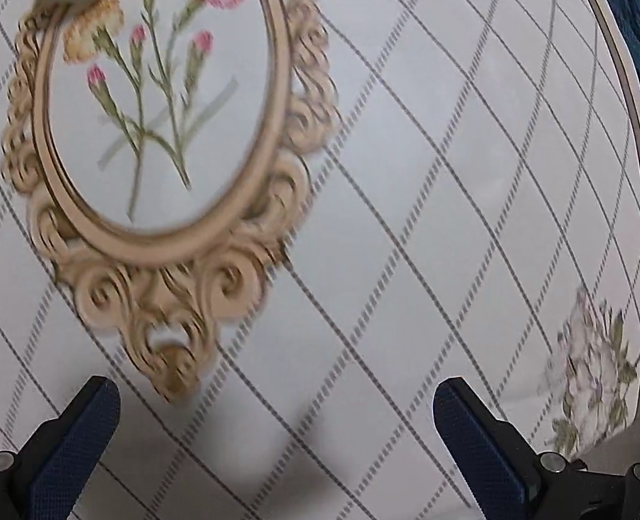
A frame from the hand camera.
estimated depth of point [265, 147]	0.206 m
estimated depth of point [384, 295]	0.218 m
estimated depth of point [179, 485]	0.199 m
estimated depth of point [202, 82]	0.199 m
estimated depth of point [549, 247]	0.239 m
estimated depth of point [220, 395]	0.204 m
